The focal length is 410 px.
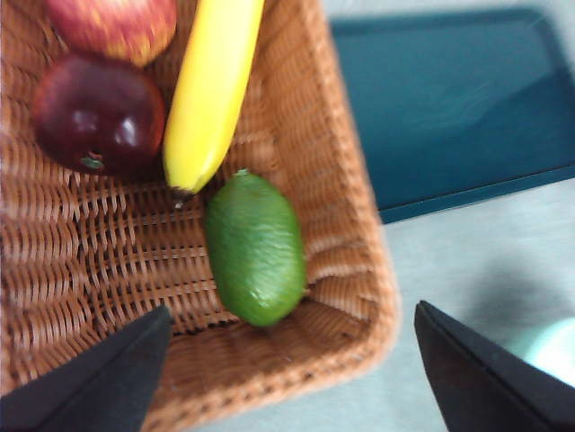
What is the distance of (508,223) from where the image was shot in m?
0.317

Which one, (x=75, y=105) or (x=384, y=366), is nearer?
(x=75, y=105)

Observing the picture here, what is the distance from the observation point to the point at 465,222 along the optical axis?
30.8 centimetres

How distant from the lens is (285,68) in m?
0.259

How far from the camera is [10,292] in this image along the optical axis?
18.6 centimetres

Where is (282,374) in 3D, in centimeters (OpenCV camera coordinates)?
(-0.6, 7.7, 19.9)

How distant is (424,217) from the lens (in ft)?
0.988

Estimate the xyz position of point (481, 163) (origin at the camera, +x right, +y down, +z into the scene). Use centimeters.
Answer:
(14.6, -4.2, 32.0)

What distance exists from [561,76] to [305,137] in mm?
256

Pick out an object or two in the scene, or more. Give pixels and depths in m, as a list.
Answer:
- dark maroon fruit (99,113): 0.197 m
- red apple (113,22): 0.206 m
- dull green avocado (256,247): 0.207 m
- banana (211,89): 0.227 m
- wicker basket (350,180): 0.226 m

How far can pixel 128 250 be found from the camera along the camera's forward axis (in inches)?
9.59

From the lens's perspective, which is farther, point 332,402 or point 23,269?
point 332,402

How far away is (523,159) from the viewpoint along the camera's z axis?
33.0 cm

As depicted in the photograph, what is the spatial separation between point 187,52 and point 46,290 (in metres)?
0.148

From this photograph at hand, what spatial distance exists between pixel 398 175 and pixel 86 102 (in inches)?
8.15

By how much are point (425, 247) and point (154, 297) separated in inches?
7.42

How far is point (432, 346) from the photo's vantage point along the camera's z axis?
10.8 centimetres

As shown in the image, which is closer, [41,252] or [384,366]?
[41,252]
